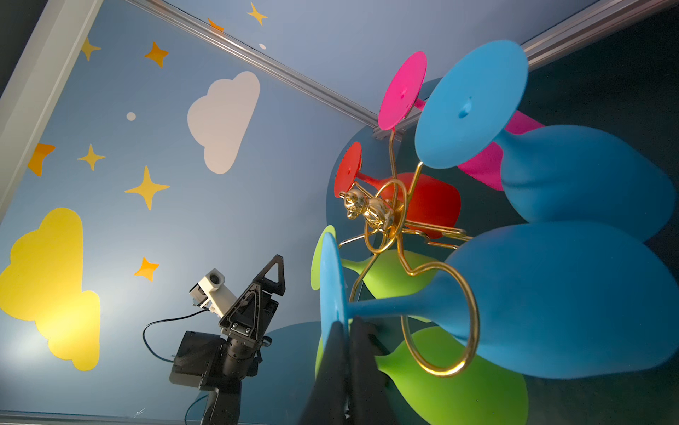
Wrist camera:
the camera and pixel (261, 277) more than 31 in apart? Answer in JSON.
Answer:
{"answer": false}
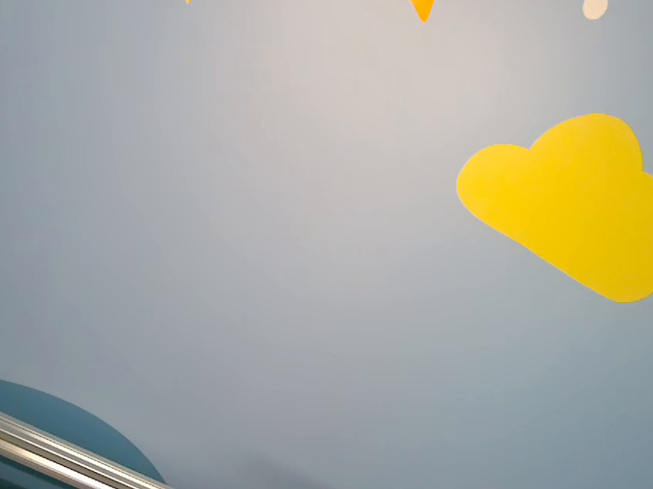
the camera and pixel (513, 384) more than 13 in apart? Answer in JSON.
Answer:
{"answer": true}
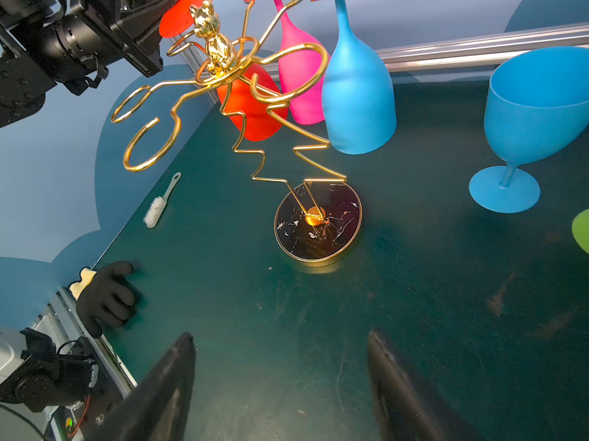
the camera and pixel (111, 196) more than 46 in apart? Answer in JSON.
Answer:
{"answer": false}
